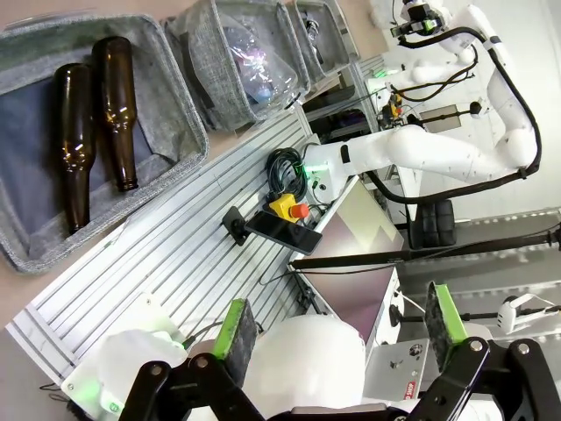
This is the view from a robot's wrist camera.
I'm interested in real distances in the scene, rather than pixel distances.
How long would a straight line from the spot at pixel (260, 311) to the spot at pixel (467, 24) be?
99.3 centimetres
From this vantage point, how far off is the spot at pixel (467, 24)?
69.1 centimetres
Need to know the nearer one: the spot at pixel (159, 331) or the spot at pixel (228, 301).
The spot at pixel (159, 331)
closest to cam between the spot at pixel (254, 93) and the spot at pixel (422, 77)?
The spot at pixel (254, 93)
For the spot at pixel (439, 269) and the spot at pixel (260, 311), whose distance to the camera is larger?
The spot at pixel (439, 269)
